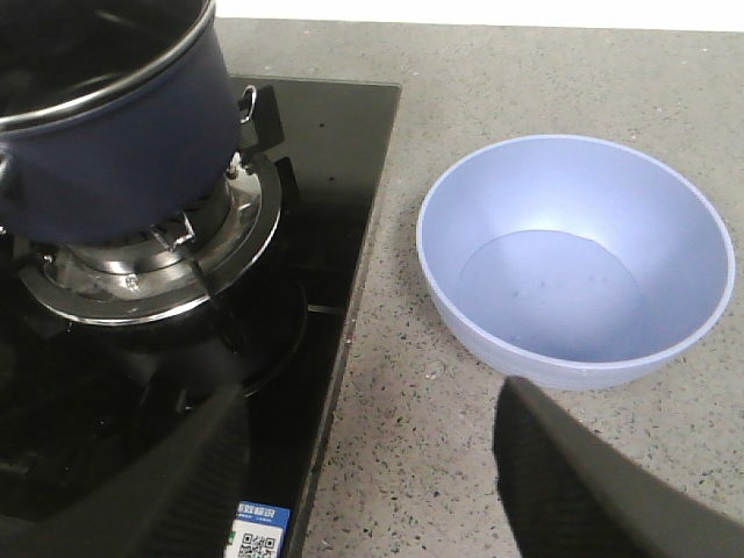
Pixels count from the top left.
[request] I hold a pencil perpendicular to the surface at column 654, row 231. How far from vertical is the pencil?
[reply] 82 degrees
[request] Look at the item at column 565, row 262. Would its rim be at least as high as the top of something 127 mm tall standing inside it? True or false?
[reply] false
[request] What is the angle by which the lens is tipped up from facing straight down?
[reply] 37 degrees
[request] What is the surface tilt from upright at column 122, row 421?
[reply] 89 degrees
